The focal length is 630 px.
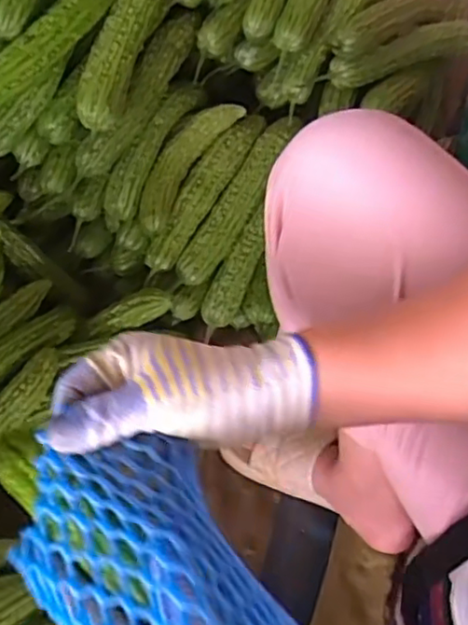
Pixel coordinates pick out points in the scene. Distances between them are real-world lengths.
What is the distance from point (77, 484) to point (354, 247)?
254mm

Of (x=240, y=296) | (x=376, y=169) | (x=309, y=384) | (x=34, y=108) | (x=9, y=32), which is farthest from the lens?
(x=240, y=296)

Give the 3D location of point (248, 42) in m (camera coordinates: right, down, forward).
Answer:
(0.016, -0.318, 0.752)

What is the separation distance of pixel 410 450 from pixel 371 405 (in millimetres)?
144

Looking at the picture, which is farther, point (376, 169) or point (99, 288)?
point (99, 288)

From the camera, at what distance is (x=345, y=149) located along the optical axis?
46.4 cm

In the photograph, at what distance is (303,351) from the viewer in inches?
13.98

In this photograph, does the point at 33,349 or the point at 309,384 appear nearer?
the point at 309,384

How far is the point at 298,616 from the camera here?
26.08 inches

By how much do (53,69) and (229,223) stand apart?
0.836 ft

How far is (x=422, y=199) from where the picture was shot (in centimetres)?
45.7

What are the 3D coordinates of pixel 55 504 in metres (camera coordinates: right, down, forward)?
(-0.087, 0.094, 0.303)

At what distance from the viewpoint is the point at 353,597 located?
69.3 cm

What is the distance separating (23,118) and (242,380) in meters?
0.465

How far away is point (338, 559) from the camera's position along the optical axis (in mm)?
706

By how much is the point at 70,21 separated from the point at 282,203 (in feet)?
1.078

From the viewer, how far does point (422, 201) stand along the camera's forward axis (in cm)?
45.5

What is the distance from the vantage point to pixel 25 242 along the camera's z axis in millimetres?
730

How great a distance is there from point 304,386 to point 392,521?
345 mm

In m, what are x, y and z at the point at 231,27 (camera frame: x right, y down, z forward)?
(-0.003, -0.330, 0.739)

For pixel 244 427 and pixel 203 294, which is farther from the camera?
pixel 203 294

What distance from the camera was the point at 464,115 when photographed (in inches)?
36.99

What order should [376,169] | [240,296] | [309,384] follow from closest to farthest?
[309,384], [376,169], [240,296]
